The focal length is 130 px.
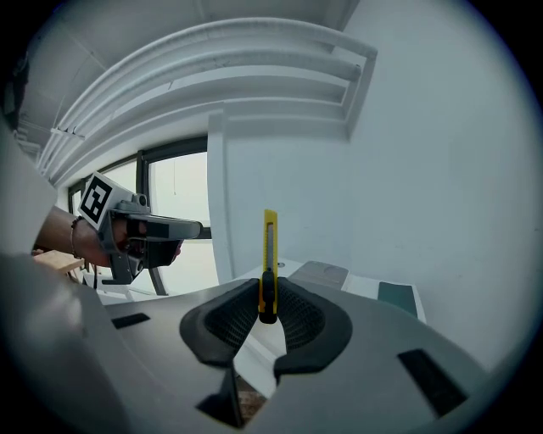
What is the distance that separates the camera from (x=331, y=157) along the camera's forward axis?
32.65 inches

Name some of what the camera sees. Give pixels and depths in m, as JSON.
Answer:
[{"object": "yellow plastic utility knife", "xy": [270, 253], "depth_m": 0.113}]

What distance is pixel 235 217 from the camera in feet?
2.72

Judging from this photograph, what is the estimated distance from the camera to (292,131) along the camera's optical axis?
2.621ft

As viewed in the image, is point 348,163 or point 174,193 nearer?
point 348,163

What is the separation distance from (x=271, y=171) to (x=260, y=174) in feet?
0.24

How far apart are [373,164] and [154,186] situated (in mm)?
1853

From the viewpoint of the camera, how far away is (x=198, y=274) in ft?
3.71

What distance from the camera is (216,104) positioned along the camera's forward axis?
27.72 inches

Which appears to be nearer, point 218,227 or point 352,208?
point 218,227

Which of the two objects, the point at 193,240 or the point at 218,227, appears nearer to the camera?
the point at 218,227

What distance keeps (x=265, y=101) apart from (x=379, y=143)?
0.82 m

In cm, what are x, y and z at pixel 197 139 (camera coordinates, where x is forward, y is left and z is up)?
(96.6, 67.3, 68.8)

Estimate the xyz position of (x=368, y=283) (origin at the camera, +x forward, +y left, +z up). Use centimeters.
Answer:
(45.6, -43.7, -30.8)

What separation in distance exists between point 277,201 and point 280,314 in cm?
76.4

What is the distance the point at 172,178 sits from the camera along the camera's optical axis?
1.02 meters

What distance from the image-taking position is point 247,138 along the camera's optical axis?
78.5cm

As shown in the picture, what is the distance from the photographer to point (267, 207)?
0.84 meters
